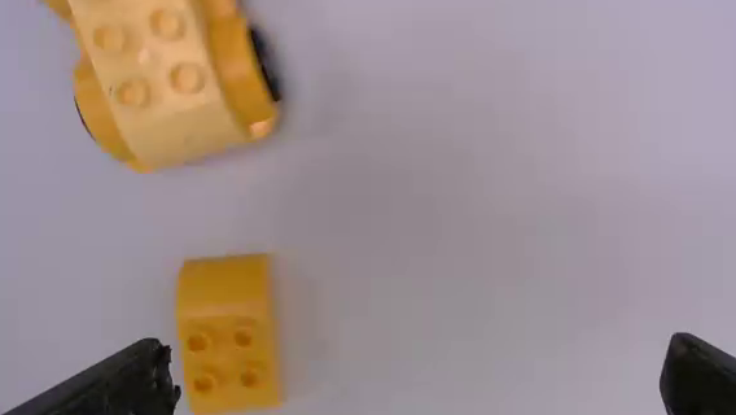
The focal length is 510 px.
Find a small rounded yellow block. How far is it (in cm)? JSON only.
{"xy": [223, 297], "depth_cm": 16.8}
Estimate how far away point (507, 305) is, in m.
0.205
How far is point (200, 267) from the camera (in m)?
0.177
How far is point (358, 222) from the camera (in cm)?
19.0
